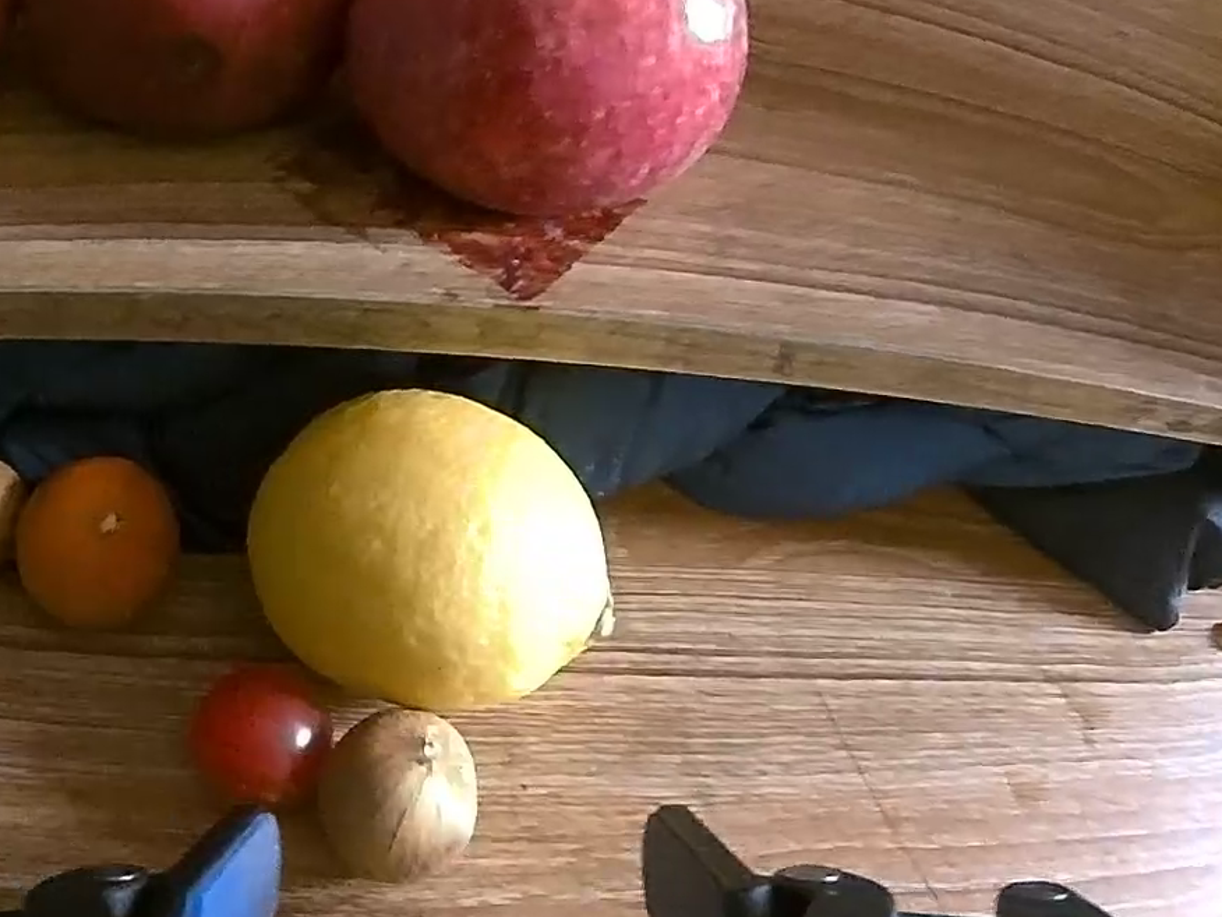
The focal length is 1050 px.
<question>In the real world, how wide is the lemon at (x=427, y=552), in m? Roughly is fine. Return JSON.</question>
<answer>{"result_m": 0.06}</answer>
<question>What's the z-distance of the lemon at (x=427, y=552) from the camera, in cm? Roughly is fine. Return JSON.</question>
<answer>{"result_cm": 17}</answer>
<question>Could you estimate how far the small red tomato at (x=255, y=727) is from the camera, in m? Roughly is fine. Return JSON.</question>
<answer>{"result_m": 0.17}</answer>
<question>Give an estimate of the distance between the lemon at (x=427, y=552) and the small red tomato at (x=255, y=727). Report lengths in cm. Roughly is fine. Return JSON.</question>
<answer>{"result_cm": 4}</answer>
